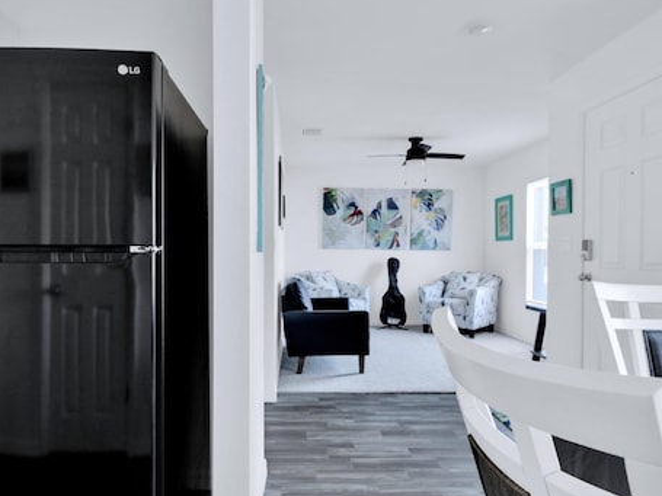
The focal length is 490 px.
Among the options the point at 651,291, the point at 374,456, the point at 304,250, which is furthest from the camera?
the point at 304,250

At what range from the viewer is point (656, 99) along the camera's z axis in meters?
2.85

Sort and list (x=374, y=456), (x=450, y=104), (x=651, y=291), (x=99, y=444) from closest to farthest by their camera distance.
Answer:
(x=99, y=444)
(x=651, y=291)
(x=374, y=456)
(x=450, y=104)

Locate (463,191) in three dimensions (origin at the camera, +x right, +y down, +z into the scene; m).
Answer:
(2.00, -0.86, 7.67)

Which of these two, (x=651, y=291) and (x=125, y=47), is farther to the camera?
(x=125, y=47)

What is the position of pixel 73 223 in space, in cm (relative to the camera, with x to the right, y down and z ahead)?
(-68, -6, 126)

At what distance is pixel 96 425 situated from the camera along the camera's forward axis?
127 cm

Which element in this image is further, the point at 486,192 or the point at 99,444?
the point at 486,192

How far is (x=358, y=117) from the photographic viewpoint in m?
4.71

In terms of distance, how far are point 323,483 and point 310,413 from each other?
1.02 metres

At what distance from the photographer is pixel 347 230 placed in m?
7.46

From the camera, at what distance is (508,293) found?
672 centimetres

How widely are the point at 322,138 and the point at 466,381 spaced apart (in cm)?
524

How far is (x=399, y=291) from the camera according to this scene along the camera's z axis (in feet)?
24.0

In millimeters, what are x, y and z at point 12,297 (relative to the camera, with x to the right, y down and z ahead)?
(-838, 130, 1242)

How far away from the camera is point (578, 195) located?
139 inches

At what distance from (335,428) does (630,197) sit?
2271mm

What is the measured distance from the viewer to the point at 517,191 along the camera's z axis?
654 cm

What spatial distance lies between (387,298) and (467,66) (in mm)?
4211

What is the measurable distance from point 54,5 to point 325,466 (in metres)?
2.53

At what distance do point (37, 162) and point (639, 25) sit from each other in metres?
3.20

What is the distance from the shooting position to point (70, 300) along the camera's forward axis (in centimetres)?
125
